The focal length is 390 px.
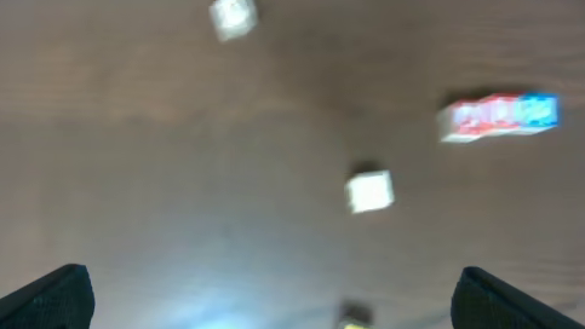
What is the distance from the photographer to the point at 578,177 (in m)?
0.390

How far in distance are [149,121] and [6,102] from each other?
0.159m

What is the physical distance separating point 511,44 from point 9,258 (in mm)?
550

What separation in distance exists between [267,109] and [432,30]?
190 mm

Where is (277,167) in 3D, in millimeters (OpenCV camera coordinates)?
(-15, 3, 389)

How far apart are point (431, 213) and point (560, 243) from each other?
0.120 m

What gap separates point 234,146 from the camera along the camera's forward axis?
39.2 centimetres

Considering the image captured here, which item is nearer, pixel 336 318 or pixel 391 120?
pixel 336 318

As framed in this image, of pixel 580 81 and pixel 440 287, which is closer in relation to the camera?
pixel 440 287

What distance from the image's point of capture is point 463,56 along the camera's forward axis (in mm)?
405

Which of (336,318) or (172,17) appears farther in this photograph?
(172,17)

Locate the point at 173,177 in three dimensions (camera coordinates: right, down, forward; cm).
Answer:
(-11.9, 1.3, 38.7)

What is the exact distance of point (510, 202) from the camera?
15.21 inches

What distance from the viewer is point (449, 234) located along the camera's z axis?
0.382m

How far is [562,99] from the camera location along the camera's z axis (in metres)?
0.400

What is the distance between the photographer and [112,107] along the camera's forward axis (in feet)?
1.300

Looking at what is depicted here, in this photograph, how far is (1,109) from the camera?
1.297 feet

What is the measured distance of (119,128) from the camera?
39.3 cm

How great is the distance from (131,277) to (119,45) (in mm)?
241

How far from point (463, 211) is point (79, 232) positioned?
37.4 centimetres

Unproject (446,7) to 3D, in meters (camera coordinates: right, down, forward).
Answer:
(0.160, -0.164, 0.412)
